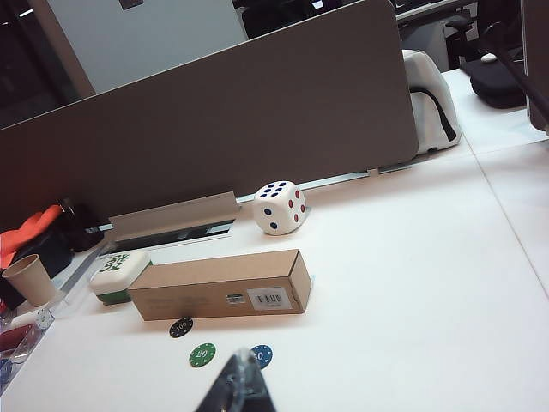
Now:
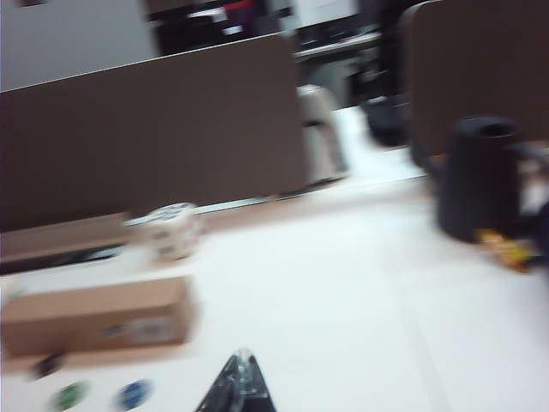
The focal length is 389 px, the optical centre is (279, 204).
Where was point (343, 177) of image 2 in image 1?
[452, 145]
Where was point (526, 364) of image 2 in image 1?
out of view
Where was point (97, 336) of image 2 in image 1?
[220, 303]
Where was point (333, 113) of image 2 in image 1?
[438, 77]
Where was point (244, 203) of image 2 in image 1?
[346, 178]
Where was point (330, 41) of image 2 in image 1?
[424, 2]
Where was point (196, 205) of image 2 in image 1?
[295, 183]
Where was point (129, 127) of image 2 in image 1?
[233, 109]
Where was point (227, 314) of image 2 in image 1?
[339, 287]
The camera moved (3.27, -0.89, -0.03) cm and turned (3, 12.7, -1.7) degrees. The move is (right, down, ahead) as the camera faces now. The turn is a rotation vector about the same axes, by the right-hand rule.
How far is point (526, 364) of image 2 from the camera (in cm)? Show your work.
Same point in image 1: out of view, so can't triangulate
Depth by eye ~ 41.6 cm
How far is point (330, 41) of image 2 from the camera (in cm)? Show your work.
Same point in image 1: (424, 2)
Lens distortion: small
Without the rotation = (424, 2) rotated by (-3, -12.7, 1.7) degrees = (335, 40)
Shift in x = 335 - 330 = 5 px, too small to triangulate
Depth by eye ~ 380.4 cm
